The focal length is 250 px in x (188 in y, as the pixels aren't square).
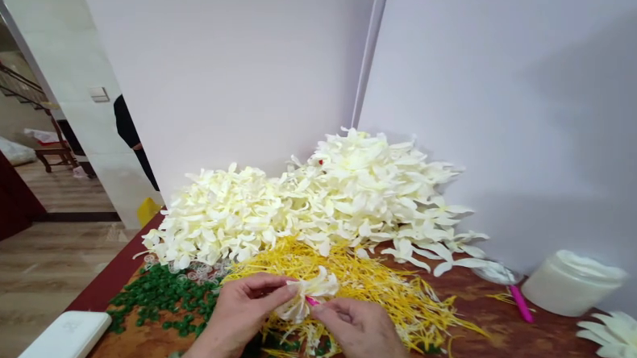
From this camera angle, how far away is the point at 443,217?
537 millimetres

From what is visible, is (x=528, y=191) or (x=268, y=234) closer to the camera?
(x=268, y=234)

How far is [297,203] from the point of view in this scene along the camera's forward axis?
544 mm

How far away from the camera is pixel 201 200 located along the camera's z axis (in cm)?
44.5

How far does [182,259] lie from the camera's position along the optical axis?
39.9 centimetres

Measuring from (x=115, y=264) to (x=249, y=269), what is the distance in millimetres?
279

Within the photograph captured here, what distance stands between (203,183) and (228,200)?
7.0 centimetres

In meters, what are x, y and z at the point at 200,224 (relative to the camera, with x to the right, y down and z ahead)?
(-0.211, 0.108, 0.418)

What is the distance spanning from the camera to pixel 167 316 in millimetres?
311

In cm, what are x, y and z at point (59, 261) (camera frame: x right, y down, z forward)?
(-178.5, 76.2, 139.1)

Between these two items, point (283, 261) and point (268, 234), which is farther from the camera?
point (268, 234)

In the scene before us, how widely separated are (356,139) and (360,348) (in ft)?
1.402

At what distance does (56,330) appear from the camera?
24.3 cm

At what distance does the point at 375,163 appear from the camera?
457 mm

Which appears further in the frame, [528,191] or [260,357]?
[528,191]

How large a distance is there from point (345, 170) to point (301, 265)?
8.77 inches

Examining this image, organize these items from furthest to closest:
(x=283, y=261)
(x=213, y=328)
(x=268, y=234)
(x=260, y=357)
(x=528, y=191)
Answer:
(x=528, y=191)
(x=268, y=234)
(x=283, y=261)
(x=260, y=357)
(x=213, y=328)

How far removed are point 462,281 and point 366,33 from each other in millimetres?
634

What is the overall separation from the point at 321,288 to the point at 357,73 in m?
0.580

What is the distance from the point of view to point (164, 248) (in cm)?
42.6

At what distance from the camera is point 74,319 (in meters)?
0.261

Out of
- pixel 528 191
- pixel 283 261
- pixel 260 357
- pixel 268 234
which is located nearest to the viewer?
pixel 260 357

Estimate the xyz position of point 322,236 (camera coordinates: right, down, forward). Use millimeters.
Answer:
(6, 136, 452)
